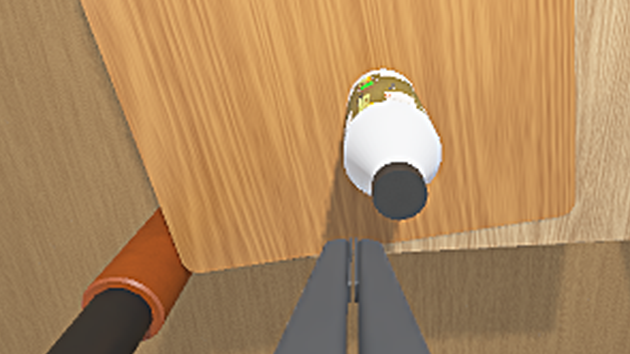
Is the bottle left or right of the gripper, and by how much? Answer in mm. Right: 21 millimetres
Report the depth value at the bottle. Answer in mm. Approximately 266 millimetres
